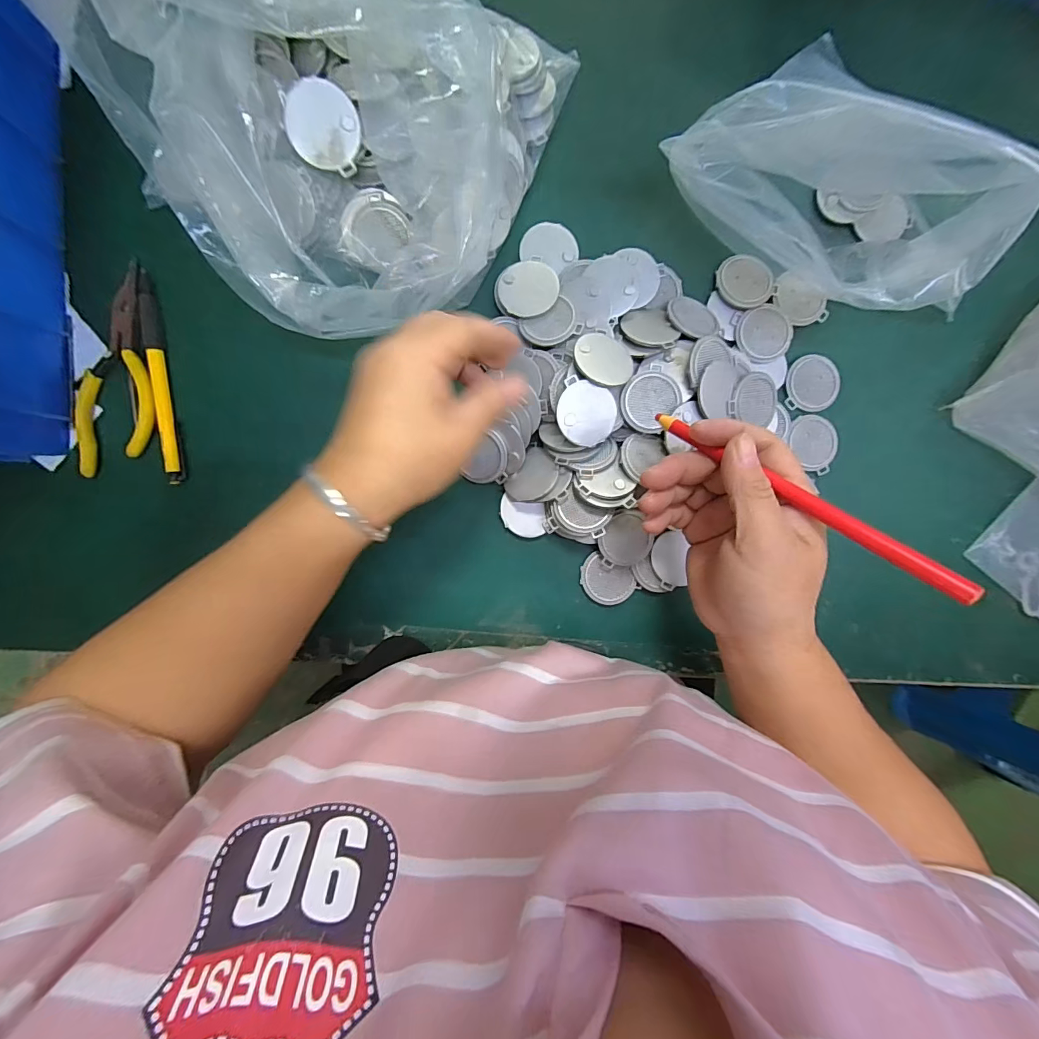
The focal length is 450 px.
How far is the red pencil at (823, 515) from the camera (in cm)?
22.0
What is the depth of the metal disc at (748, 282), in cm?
31.9
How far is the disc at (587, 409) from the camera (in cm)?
28.5
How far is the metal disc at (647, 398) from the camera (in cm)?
29.7
